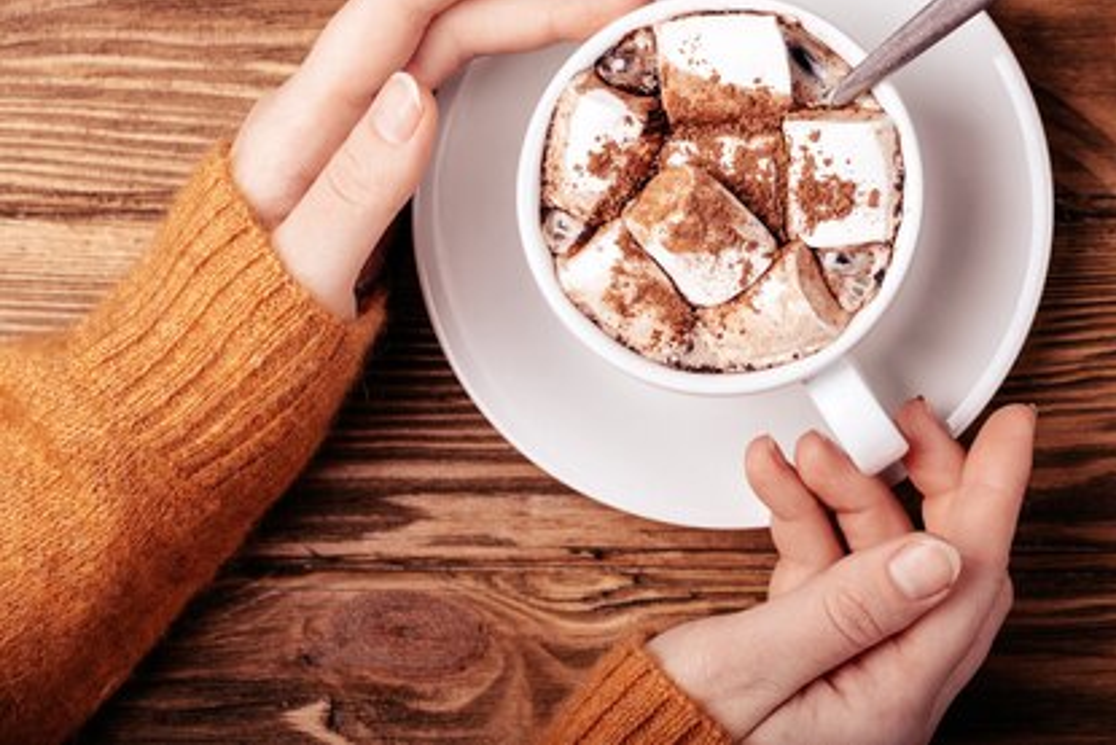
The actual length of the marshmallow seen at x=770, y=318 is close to 35 mm.
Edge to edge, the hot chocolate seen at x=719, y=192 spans 82 mm.
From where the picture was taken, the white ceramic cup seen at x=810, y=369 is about 468 mm away.
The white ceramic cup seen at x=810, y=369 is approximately 88 mm in width.
